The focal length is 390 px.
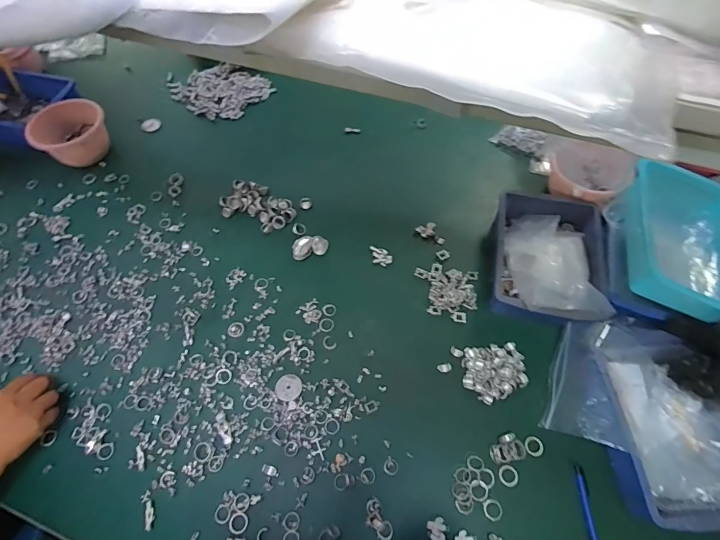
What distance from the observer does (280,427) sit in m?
0.59

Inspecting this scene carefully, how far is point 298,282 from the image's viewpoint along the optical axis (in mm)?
718

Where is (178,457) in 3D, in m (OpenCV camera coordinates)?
(-0.266, 0.275, 0.570)

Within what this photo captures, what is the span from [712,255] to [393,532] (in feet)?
2.17

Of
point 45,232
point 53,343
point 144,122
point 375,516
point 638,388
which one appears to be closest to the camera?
point 375,516

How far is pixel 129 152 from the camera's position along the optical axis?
877 mm

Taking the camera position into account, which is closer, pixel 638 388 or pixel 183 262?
pixel 638 388

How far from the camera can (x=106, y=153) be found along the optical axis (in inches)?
33.99

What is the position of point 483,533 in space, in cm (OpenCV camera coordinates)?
(16.4, 35.1, 51.7)

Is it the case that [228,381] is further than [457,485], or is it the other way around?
[228,381]

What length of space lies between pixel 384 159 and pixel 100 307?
0.63m

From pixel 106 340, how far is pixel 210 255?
22.3cm

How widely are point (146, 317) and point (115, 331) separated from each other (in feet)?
0.17

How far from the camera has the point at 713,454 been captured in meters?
0.52

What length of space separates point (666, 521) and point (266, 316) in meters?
0.61

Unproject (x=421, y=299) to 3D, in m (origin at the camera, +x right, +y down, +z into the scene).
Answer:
(0.110, 0.053, 0.694)

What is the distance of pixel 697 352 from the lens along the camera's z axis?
54.4cm

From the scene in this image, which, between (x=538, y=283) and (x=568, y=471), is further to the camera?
(x=538, y=283)

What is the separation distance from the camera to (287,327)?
672 millimetres

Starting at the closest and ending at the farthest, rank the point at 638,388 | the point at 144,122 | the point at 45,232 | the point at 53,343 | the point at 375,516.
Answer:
1. the point at 375,516
2. the point at 638,388
3. the point at 53,343
4. the point at 45,232
5. the point at 144,122

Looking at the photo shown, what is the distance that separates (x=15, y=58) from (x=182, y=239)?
681 mm

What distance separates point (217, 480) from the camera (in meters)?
0.56

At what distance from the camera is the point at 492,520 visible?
0.53 metres
